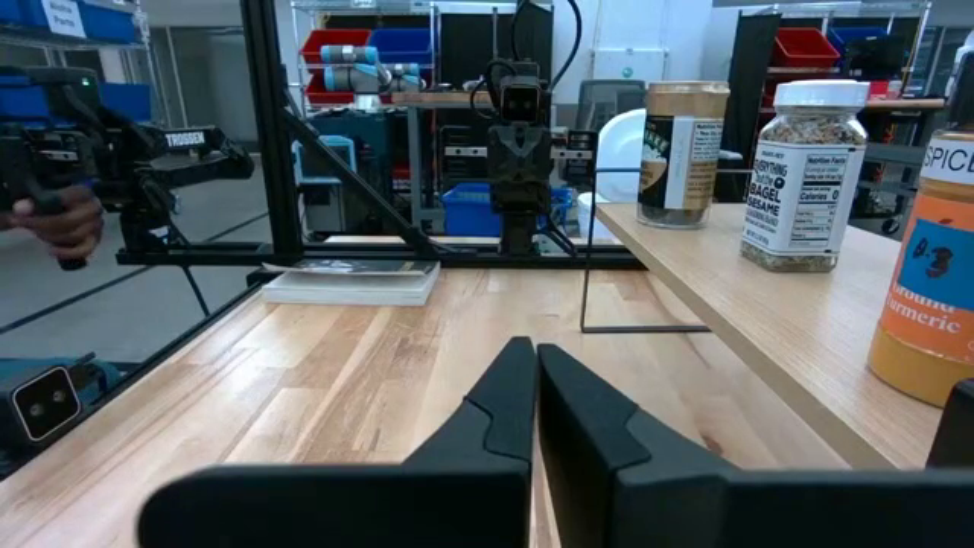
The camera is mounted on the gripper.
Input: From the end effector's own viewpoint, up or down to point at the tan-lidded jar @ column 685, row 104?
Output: up
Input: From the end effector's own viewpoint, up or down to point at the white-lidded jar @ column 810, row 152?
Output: up
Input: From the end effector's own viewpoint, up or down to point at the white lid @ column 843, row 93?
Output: up
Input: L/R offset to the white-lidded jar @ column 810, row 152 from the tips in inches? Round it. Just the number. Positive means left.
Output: -6
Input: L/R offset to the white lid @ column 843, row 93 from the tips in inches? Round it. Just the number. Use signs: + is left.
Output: -7
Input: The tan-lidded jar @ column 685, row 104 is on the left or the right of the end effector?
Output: right
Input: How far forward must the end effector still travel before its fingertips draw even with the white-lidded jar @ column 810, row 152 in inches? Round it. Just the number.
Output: 7
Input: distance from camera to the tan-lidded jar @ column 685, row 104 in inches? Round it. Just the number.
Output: 14
